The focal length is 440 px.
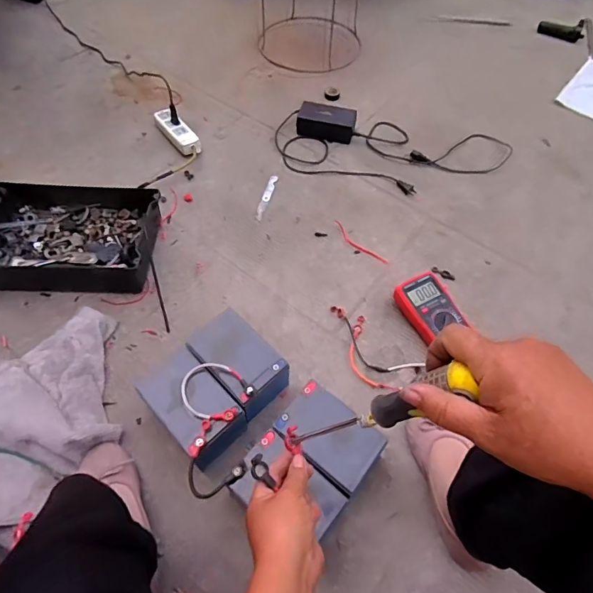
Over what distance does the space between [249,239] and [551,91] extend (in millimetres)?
1063

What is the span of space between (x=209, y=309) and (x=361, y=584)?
524mm

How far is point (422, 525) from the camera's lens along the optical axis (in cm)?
68.6

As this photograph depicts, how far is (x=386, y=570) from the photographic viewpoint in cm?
66.0

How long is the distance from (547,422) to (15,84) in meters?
1.557

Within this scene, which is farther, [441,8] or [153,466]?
[441,8]

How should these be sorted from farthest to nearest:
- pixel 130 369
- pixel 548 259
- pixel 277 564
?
pixel 548 259 > pixel 130 369 > pixel 277 564

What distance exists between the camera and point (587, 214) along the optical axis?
975 mm

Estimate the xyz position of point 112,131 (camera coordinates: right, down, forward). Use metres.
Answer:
(-0.491, -0.441, 1.163)

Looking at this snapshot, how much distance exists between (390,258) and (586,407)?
69.4cm

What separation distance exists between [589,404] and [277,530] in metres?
0.272

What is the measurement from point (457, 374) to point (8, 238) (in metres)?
0.936

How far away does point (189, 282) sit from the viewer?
914 millimetres

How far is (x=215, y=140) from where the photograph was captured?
1.135 meters

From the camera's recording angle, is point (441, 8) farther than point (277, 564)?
Yes

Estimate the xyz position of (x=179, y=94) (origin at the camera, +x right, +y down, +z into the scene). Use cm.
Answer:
(-33.8, -58.3, 124.5)

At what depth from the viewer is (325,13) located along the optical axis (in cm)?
140.3

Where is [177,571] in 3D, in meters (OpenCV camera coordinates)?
(-0.168, 0.390, 0.651)

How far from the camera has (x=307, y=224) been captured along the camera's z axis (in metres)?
0.985

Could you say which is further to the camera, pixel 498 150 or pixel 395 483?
pixel 498 150

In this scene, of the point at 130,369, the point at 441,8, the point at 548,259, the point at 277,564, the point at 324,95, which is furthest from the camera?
the point at 441,8

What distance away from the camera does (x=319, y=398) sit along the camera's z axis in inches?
26.98

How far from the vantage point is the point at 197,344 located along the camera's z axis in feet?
2.384
